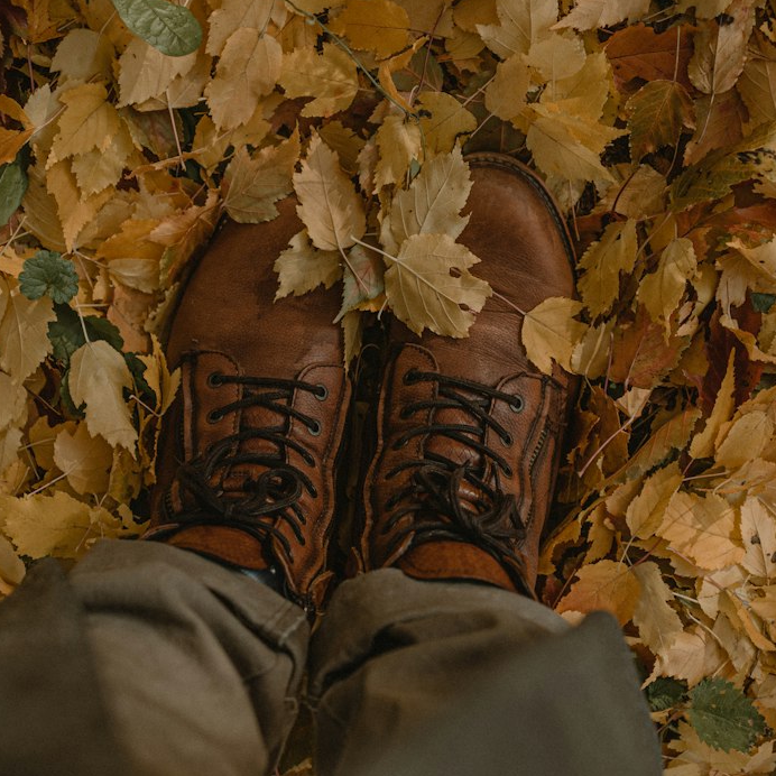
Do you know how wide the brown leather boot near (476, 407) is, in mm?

102 millimetres

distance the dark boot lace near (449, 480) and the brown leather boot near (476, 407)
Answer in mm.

49 millimetres

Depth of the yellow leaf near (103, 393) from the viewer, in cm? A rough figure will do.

59 centimetres

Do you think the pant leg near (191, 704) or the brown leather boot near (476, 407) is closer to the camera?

The pant leg

